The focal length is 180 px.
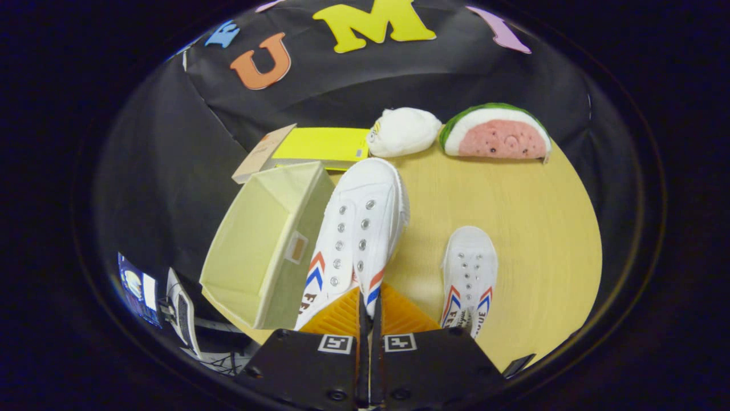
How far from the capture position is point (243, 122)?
63.3 cm

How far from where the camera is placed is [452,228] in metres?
0.248

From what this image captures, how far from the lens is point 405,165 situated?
0.359 m

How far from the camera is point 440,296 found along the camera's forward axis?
189 mm

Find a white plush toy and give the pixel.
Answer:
[404, 132]

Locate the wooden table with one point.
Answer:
(530,228)

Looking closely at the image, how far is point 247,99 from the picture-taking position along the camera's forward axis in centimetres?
52.8

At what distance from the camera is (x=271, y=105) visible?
580 mm

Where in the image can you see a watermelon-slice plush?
(495, 132)

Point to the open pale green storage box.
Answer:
(251, 251)

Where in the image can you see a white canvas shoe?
[356,240]
